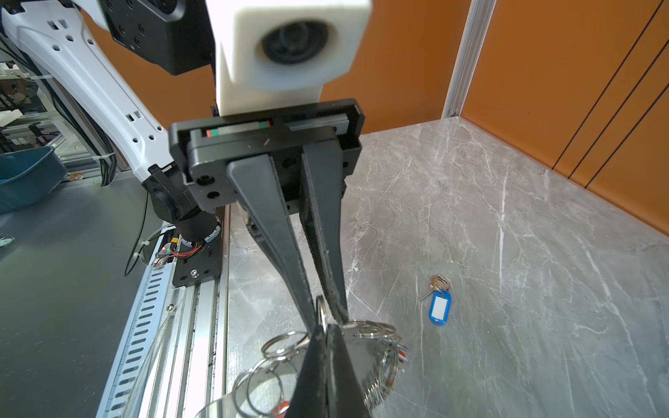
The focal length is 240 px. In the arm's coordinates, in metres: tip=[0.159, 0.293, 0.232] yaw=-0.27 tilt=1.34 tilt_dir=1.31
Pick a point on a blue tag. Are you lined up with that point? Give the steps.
Blue tag: pixel (440, 308)
Going straight down, the gripper lands: below the image
Offset right in the image ≈ 0.149 m
Offset up in the image ≈ 0.115 m
Image right, in the arm's axes = (cos(yaw), sin(yaw)) = (cos(-0.27), sin(-0.27)) = (0.964, -0.267)
Image up, in the arm's axes = (-sin(yaw), cos(yaw)) = (0.267, 0.964)
Move = offset right * image right + offset up * image up = 0.149 * (0.964, -0.267) + 0.115 * (0.267, 0.964) = (0.174, 0.071) m
Goal = tip + move = (0.159, 0.293) + (0.174, 0.071) = (0.333, 0.364) m
Distance to move = sqrt(0.174^2 + 0.071^2) = 0.188 m
Lined up (within 0.02 m)? 0.188 >= 0.02, so no
